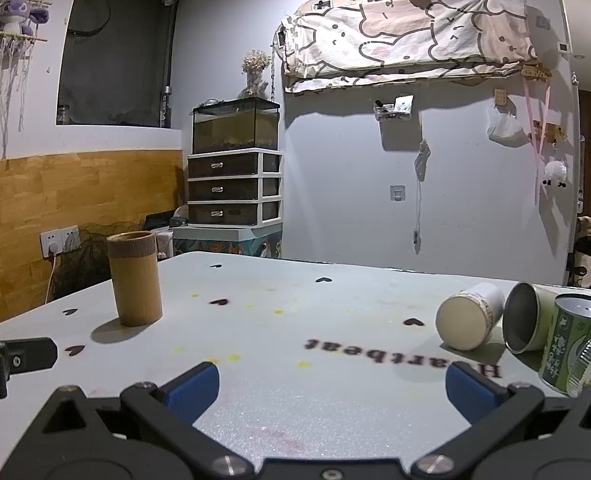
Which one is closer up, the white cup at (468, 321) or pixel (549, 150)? It's the white cup at (468, 321).
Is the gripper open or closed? The gripper is open.
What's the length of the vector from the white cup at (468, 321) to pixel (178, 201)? My estimate is 1493 millimeters.
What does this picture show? A robot gripper faces a white table with a brown cylindrical cup on the left and several containers on the right, in a room with a drawer unit and a fish tank against the wall.
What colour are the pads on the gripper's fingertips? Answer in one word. Blue
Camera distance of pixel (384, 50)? It's 1104 millimeters away.
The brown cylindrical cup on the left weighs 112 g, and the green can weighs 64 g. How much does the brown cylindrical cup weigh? 112 g
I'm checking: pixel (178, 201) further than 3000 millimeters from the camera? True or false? false
